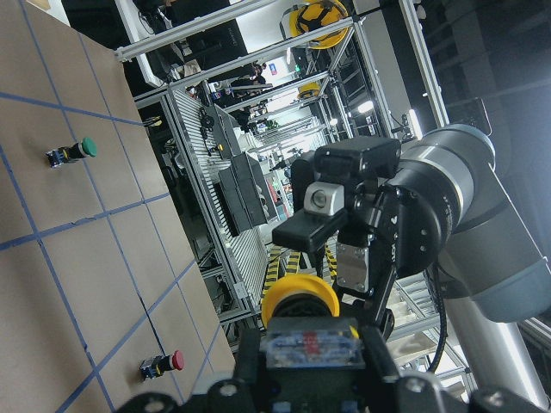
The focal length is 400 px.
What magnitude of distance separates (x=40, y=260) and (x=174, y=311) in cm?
48.0

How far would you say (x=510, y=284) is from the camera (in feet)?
1.196

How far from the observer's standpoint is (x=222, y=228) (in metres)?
2.013

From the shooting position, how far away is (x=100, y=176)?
0.907 m

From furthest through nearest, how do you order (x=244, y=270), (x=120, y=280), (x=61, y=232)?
1. (x=244, y=270)
2. (x=120, y=280)
3. (x=61, y=232)

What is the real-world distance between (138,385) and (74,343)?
0.194m

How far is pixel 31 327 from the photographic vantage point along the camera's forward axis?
55.6 cm

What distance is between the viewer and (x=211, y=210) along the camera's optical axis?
1950 mm

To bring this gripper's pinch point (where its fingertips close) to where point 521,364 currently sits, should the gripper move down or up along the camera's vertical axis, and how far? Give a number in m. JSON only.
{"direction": "down", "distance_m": 0.137}

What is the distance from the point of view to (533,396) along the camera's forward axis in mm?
487

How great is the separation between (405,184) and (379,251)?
5.1 cm

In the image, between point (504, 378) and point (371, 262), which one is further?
point (504, 378)

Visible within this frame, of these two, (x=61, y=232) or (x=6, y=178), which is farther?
(x=61, y=232)

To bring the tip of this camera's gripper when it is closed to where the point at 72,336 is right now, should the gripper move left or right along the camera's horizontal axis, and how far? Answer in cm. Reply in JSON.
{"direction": "left", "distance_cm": 33.9}

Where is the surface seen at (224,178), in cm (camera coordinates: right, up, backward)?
(-29.6, 16.4, -220.6)

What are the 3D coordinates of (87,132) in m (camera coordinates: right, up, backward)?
(-0.438, 0.173, -0.918)

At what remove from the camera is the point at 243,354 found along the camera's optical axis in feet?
0.443

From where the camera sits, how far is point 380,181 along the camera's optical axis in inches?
10.31

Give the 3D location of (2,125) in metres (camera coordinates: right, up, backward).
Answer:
(-0.442, 0.133, -0.638)

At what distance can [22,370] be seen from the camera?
0.517 metres

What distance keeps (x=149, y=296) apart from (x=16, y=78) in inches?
20.63

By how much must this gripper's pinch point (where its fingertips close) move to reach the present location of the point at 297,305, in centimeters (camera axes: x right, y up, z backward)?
(-0.4, 1.4, -1.7)

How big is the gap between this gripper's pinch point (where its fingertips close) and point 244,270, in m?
1.991

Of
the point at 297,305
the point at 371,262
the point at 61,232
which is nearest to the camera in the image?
the point at 297,305

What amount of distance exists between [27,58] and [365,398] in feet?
2.949

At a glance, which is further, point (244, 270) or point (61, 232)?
point (244, 270)

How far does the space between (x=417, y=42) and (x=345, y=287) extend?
4.475 feet
